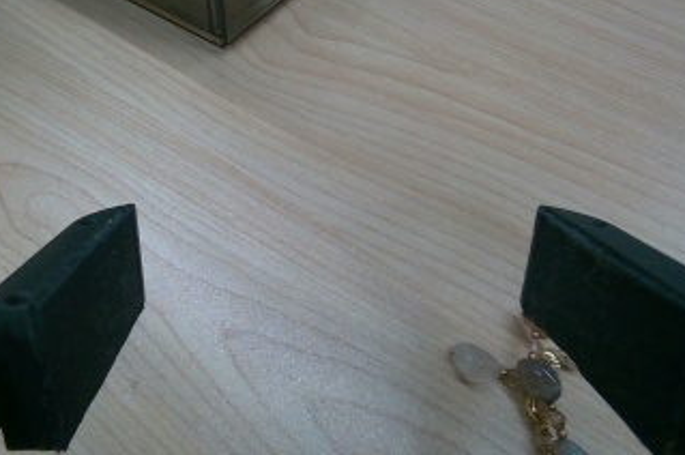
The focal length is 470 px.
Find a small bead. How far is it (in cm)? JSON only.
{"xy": [477, 363], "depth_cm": 12.0}
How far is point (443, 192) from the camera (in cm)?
15.1
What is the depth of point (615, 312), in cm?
7.0
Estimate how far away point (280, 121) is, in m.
0.167
